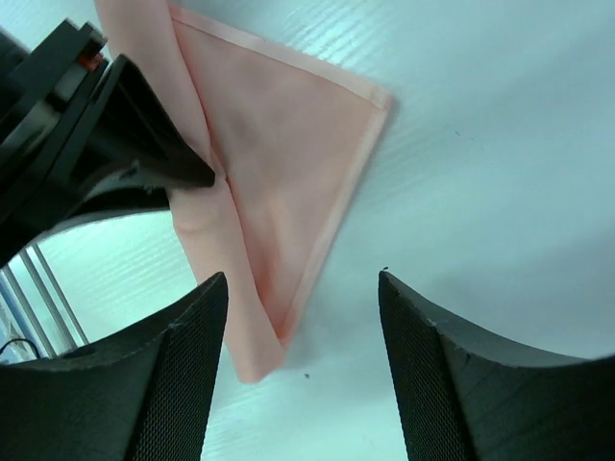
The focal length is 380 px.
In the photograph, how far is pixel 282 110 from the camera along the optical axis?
0.21 m

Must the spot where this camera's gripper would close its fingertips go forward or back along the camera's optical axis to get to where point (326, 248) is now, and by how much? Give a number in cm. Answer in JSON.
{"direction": "forward", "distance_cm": 7.2}

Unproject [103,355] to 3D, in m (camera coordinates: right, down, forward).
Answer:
(-0.041, 0.025, 0.076)

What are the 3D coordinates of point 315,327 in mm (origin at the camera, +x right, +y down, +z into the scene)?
(6, 60, 235)

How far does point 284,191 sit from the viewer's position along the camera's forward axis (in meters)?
0.22

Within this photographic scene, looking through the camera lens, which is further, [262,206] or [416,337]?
[262,206]

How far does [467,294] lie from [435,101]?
10.2 cm

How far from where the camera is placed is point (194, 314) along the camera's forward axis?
10.9 centimetres

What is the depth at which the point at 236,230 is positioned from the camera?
0.748 ft

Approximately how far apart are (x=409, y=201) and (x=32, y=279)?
1.039 feet

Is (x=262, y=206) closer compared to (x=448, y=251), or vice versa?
(x=448, y=251)

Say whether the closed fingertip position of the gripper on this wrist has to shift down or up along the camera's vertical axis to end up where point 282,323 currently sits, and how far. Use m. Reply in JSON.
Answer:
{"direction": "down", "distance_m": 0.038}

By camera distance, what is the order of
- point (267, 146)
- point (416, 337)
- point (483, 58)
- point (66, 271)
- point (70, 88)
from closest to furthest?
1. point (416, 337)
2. point (70, 88)
3. point (483, 58)
4. point (267, 146)
5. point (66, 271)

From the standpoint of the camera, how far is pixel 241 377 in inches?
9.10

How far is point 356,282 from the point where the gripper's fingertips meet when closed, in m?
0.08

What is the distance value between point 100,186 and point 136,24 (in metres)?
0.13

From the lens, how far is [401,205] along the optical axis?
0.20 m

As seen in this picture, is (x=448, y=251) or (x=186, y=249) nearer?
(x=448, y=251)

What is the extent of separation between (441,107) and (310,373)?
6.94 inches

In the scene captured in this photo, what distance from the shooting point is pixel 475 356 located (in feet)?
0.24

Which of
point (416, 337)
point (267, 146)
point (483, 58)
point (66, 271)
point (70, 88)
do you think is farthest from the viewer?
point (66, 271)

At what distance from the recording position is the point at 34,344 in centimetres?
32.9

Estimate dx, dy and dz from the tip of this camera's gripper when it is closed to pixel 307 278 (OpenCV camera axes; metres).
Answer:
(0.003, 0.008, 0.080)

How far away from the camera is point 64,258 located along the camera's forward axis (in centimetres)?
30.0

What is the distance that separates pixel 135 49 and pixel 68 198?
134 mm

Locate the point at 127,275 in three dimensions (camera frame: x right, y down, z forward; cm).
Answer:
(-13.4, 3.3, 28.0)

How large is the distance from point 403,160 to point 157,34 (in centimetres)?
15.4
